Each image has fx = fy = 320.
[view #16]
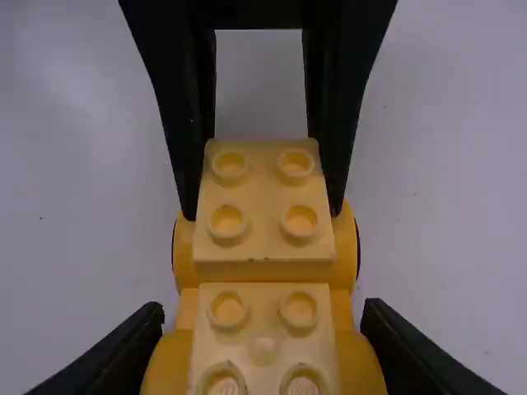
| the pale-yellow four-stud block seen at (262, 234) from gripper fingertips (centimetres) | 3.1 |
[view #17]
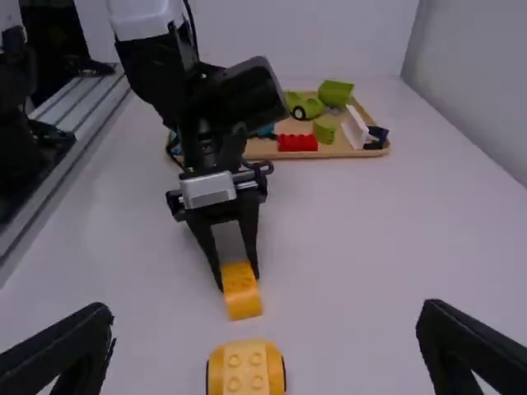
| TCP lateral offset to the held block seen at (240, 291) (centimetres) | left by 2.4 |
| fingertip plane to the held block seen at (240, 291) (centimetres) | 16.5 |
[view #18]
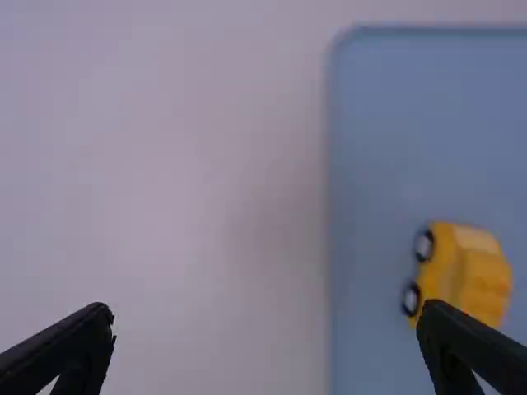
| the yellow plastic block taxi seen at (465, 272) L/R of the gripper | right |
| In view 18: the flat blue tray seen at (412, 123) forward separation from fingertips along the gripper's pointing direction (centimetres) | 23.1 |
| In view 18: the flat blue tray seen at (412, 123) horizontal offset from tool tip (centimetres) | right by 13.6 |
